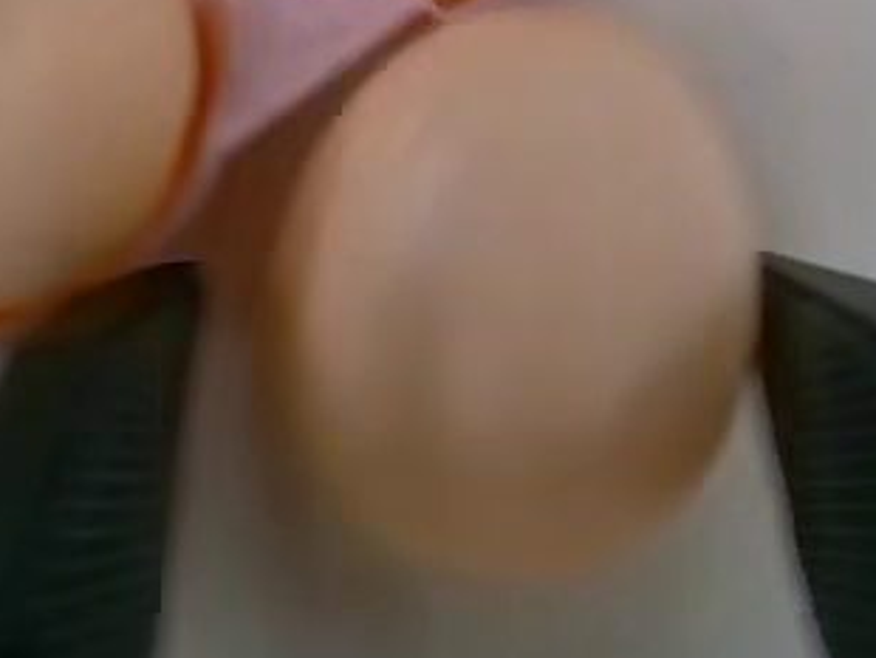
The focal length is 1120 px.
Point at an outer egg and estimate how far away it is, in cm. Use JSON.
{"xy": [510, 326], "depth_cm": 7.9}
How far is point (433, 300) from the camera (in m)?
0.079
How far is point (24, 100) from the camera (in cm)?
7.5
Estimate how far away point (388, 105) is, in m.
0.085
